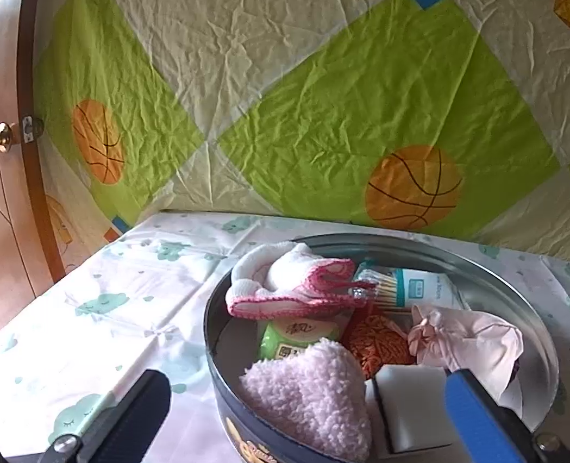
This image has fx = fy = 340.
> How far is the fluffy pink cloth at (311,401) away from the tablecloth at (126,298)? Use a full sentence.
A straight line from the fluffy pink cloth at (311,401) to the tablecloth at (126,298) would be 0.277 m long.
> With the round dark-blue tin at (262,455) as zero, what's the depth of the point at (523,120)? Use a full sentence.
The camera's distance to the point at (523,120) is greater than its distance to the round dark-blue tin at (262,455) by 0.226 m.
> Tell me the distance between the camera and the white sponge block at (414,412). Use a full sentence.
Along the camera's viewing axis, the white sponge block at (414,412) is 0.156 m out.
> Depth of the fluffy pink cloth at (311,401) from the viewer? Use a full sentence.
The distance between the lens and the fluffy pink cloth at (311,401) is 0.148 m.
